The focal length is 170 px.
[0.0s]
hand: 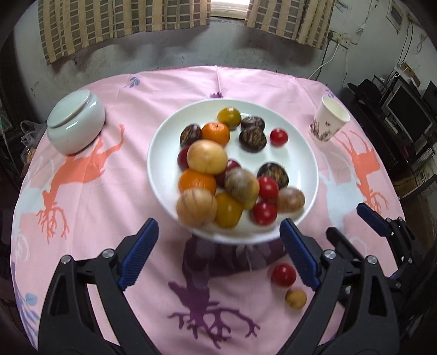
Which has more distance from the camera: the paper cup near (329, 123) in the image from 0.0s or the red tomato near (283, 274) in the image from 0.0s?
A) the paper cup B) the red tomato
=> A)
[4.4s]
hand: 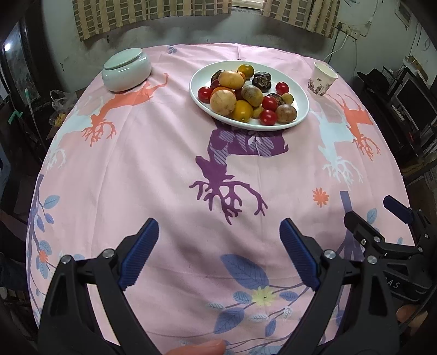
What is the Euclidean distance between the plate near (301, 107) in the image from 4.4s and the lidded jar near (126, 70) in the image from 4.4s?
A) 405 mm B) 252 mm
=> A)
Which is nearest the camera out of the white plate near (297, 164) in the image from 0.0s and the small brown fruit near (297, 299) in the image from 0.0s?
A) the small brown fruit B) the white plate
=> A)
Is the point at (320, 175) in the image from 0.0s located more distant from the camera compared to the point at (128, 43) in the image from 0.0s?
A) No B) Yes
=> A)
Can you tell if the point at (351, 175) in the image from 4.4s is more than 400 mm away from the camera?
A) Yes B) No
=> B)
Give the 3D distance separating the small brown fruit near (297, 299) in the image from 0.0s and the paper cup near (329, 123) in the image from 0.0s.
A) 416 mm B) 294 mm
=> B)
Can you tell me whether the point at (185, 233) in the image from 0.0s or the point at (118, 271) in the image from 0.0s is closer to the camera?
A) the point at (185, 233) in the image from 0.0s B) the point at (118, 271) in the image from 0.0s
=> B)
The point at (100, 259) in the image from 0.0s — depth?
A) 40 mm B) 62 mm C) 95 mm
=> B)
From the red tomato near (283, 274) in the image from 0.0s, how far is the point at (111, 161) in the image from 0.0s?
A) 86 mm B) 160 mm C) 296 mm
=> C)
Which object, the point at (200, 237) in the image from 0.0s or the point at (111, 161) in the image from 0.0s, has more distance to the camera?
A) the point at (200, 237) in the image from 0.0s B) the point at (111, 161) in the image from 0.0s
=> B)
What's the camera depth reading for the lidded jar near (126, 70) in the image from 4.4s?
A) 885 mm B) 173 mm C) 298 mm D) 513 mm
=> C)
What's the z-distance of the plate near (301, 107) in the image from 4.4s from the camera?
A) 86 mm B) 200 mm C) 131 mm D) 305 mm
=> D)
